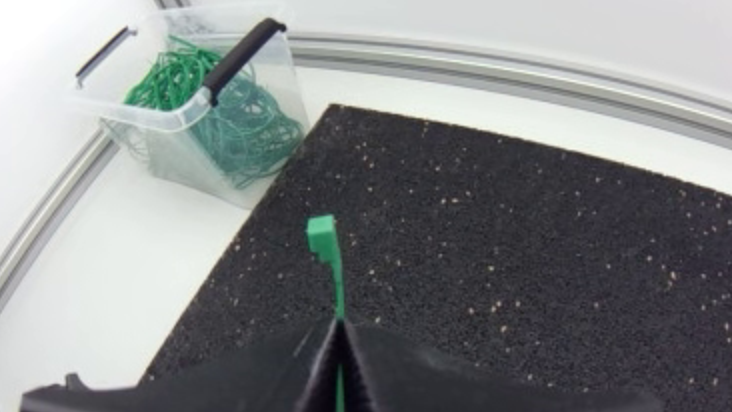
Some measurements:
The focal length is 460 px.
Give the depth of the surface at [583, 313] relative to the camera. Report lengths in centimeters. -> 34.3 centimeters
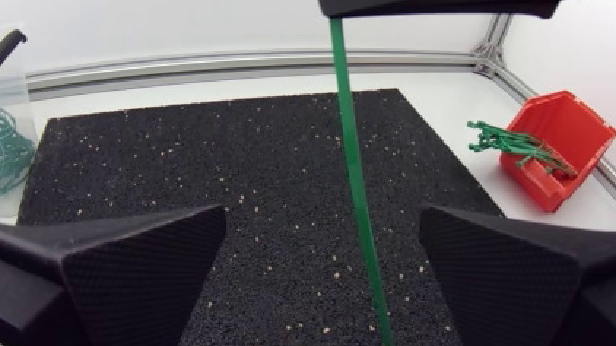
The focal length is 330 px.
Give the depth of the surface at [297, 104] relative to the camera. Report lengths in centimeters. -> 50.5 centimeters
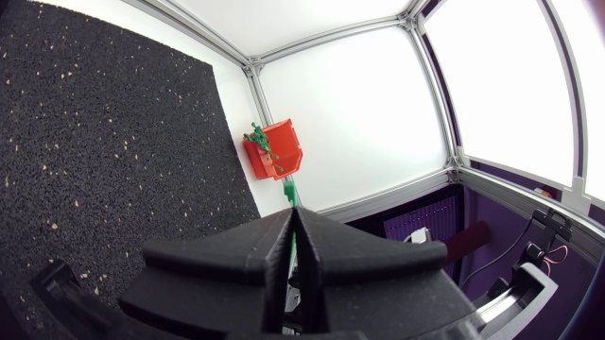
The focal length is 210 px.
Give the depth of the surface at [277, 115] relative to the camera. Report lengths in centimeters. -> 89.5 centimeters
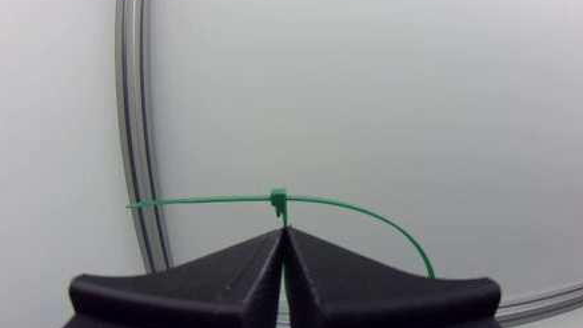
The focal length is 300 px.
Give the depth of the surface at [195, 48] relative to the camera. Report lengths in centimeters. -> 41.5 centimeters
